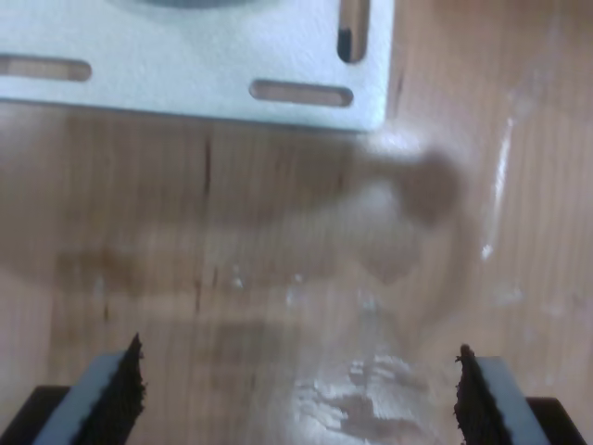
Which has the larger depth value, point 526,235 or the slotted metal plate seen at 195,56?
Point 526,235 is further away.
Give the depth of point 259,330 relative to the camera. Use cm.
It's 17.5 centimeters away.
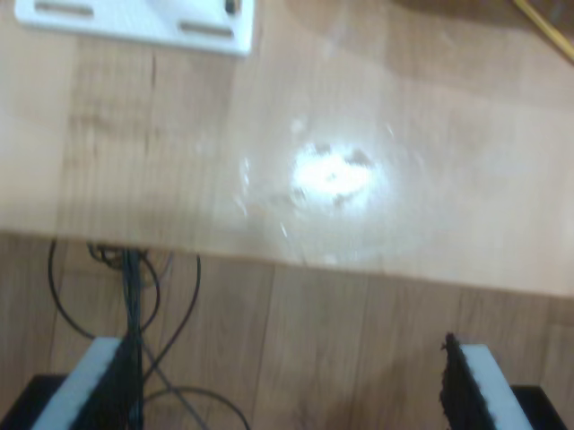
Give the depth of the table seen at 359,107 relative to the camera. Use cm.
It's 32.4 centimeters away.
